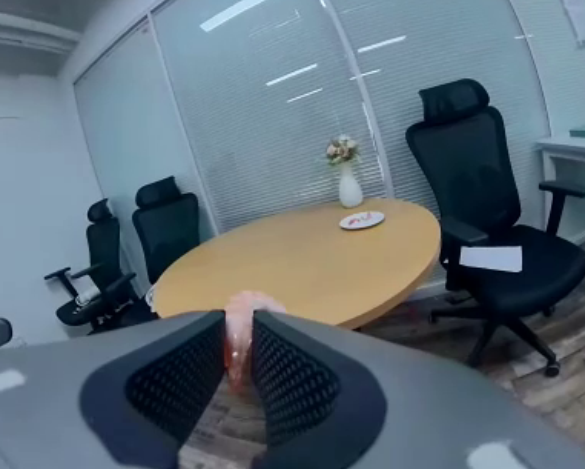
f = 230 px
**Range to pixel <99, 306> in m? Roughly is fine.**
Its depth is about 1.3 meters.

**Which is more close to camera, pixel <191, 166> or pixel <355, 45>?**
Pretty sure it's pixel <355, 45>.

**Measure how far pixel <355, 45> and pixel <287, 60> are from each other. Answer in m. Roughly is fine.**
Roughly 0.4 meters.

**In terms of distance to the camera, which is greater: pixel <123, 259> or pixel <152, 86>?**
Pixel <123, 259> sits farther back.

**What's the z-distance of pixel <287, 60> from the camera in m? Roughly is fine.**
I'd say 1.0 meters.

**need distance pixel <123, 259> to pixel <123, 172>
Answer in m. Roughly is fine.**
The distance is about 0.8 meters.

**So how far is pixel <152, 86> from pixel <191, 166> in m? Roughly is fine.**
Roughly 0.7 meters in a straight line.

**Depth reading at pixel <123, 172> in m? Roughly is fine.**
I'd estimate 1.5 meters.

